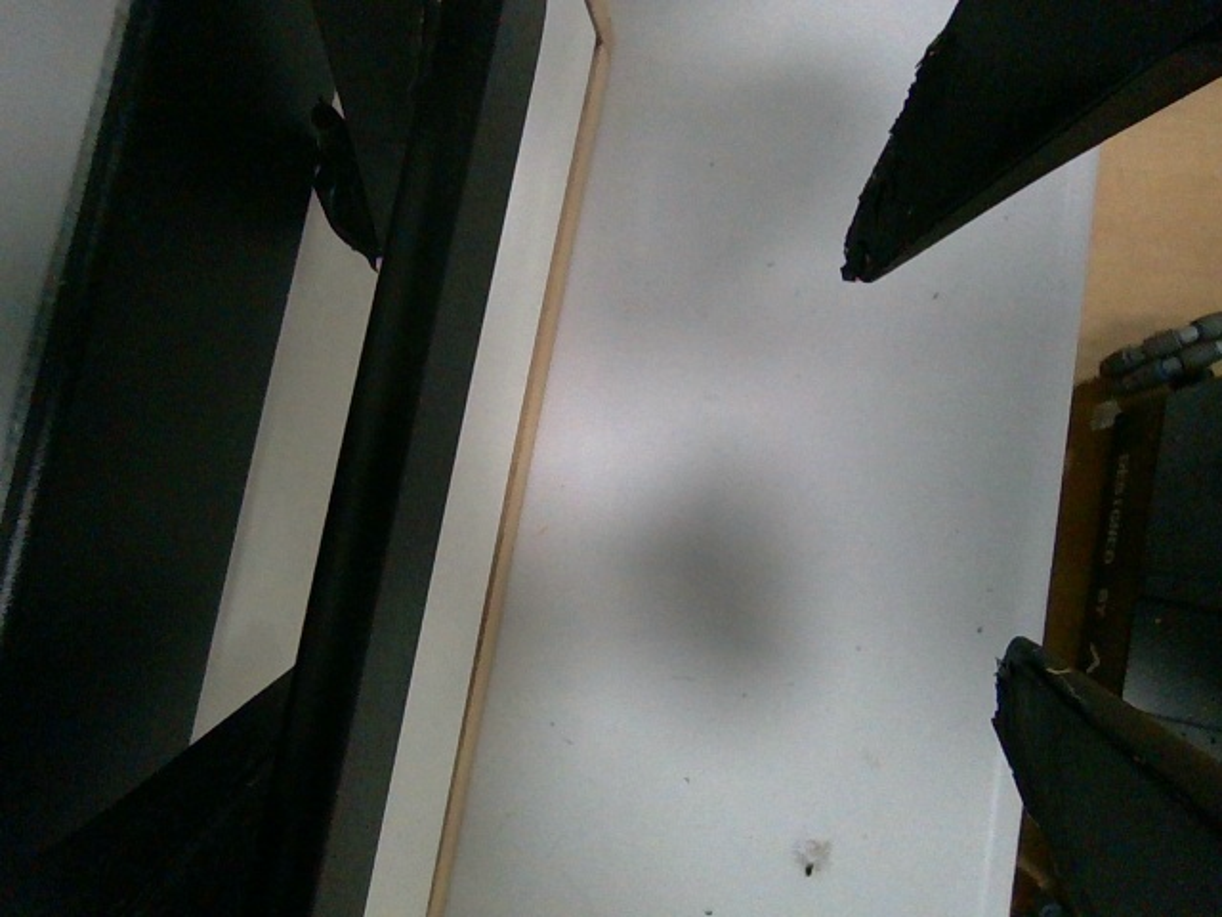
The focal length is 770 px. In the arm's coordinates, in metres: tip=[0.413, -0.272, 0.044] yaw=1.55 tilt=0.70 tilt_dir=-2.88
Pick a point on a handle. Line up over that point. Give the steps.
Handle: at (411, 461)
Where the gripper would land: (732, 603)
Gap right in the picture: about -0.018 m
Gap up in the picture: about 0.017 m
Picture right, in the arm's axes = (cos(yaw), sin(yaw)) = (cos(1.55), sin(1.55)) = (0.021, 1.000)
Picture up, in the arm's axes = (-sin(yaw), cos(yaw)) = (-1.000, 0.021)
Move = gap right * picture right + gap up * picture up = -0.018 * (0.021, 1.000) + 0.017 * (-1.000, 0.021) = (-0.017, -0.018) m
Target = tip + move = (0.413, -0.272) + (-0.017, -0.018) = (0.396, -0.290) m
Distance to move = sqrt((-0.017)^2 + (-0.018)^2) = 0.025 m
Already lined up (within 0.02 m)? 0.025 >= 0.02, so no
